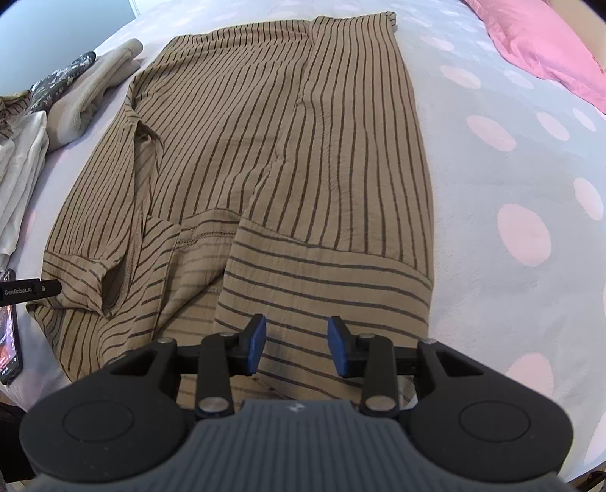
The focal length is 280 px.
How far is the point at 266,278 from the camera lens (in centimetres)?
20.4

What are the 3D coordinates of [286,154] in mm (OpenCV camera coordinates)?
(-10, -96, 254)

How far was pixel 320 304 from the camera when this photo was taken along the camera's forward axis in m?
0.192

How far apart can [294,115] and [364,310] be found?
8.66 inches

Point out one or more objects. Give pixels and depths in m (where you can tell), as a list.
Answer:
- dotted sheet [511, 189]: 0.230 m
- pink pillow [549, 49]

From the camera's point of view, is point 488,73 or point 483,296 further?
point 488,73

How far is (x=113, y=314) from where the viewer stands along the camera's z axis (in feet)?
0.633

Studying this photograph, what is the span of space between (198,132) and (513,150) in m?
0.378

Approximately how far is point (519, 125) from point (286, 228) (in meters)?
0.367

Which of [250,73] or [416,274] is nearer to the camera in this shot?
[416,274]

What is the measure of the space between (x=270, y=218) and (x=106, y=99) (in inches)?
18.63

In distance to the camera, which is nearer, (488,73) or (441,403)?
(441,403)

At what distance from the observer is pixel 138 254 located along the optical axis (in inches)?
8.44

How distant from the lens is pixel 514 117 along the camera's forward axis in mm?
284

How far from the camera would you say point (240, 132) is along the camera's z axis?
27.4 cm

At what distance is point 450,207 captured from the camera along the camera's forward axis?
0.226 m

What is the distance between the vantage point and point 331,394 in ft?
0.531

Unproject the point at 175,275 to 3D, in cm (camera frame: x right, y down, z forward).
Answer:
(-9.5, 1.4, 20.8)
